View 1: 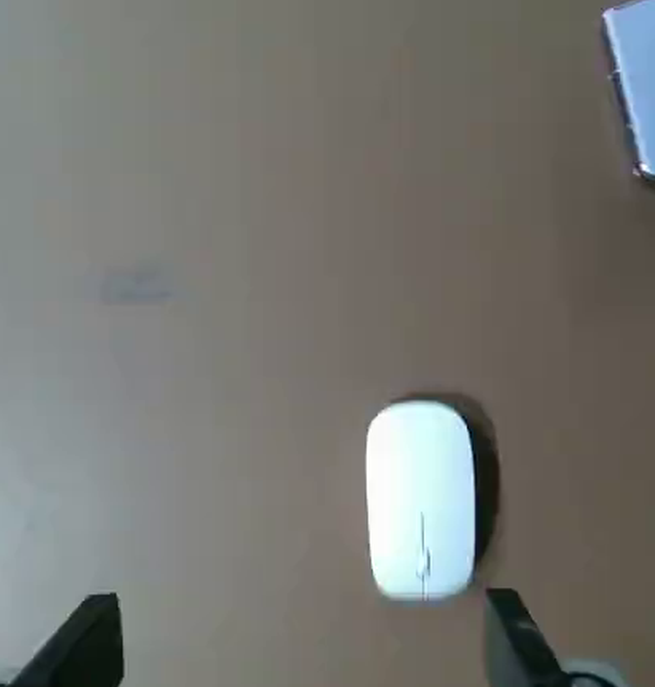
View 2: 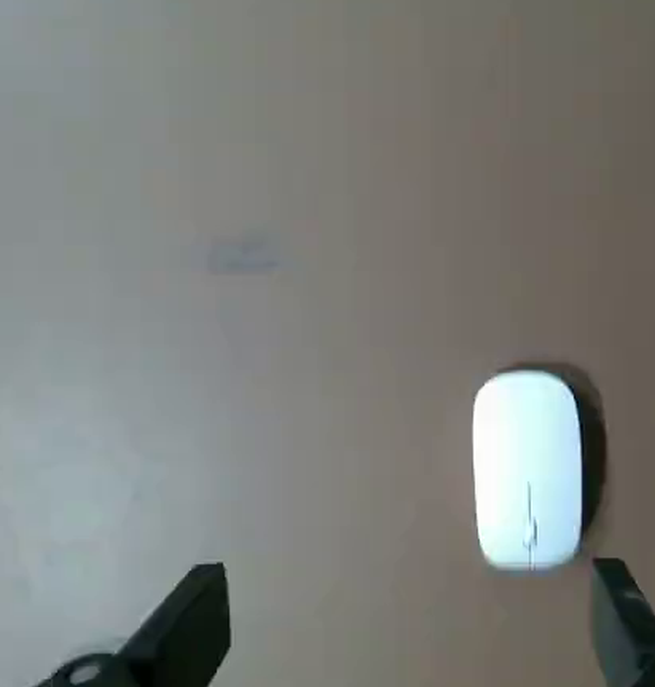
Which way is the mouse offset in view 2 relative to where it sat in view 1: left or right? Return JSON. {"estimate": "right"}
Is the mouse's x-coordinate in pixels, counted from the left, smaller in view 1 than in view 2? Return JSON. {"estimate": "yes"}
